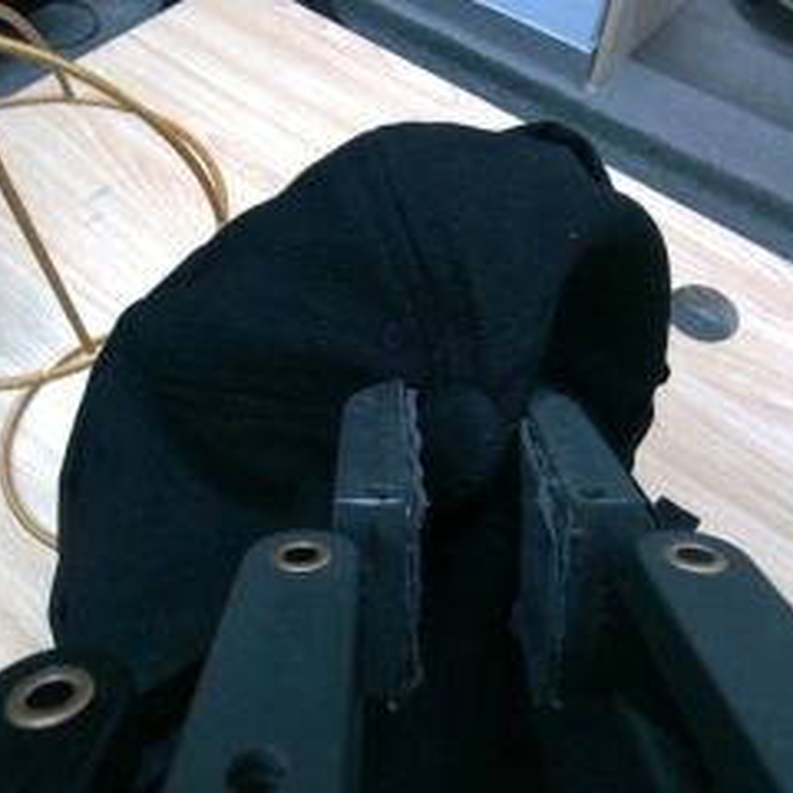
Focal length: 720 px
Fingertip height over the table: 28.3 cm.
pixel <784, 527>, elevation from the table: 0.0 cm.
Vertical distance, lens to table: 38.2 cm.
